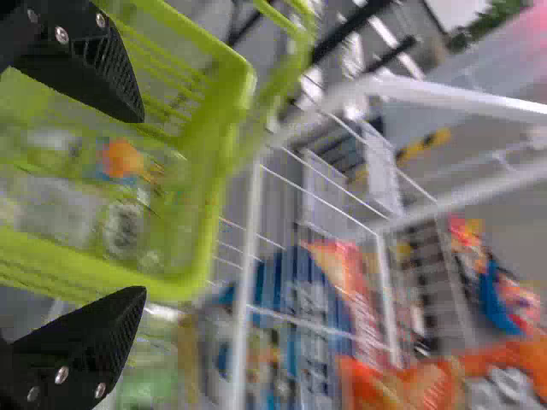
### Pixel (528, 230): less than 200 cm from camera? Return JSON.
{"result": true}

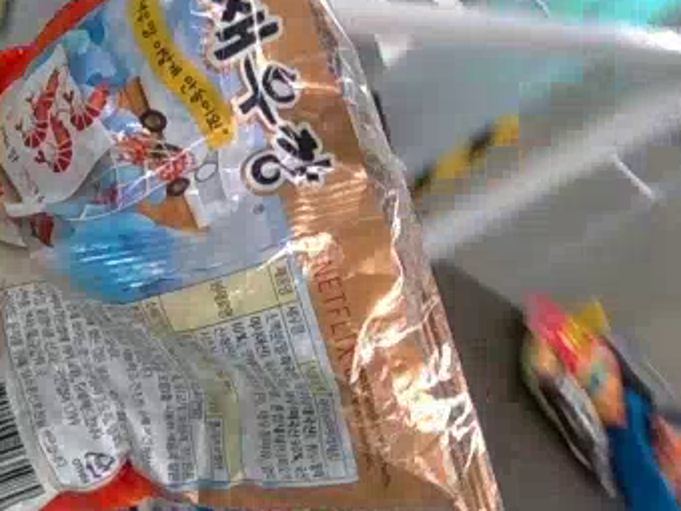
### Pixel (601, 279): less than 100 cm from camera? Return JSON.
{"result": false}

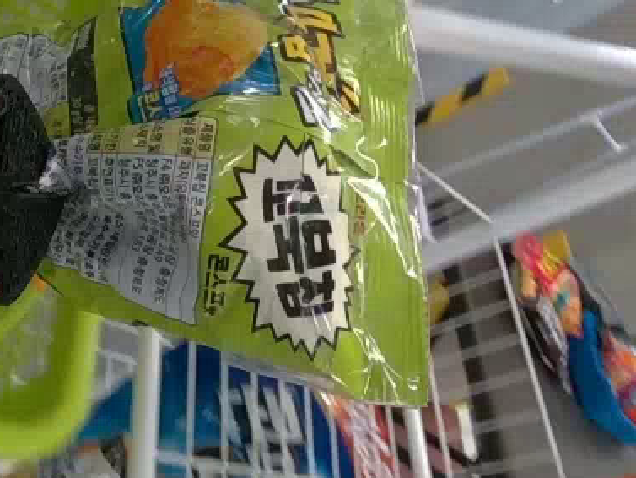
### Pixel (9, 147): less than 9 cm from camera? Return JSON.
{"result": false}

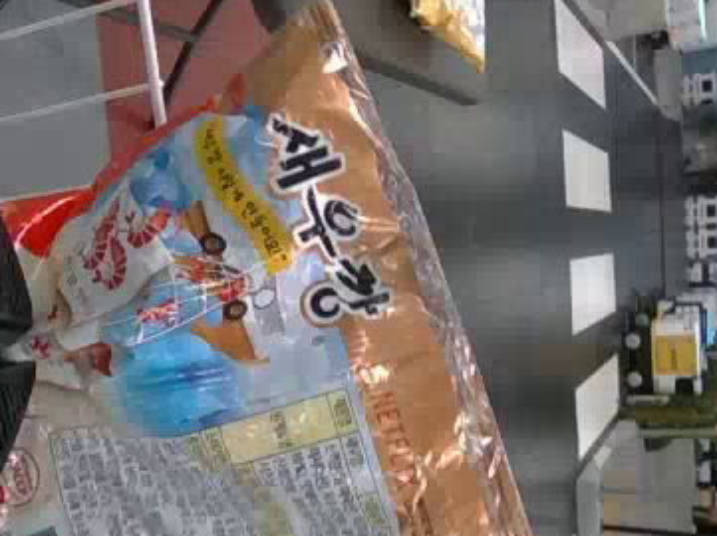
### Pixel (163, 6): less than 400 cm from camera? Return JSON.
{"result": true}

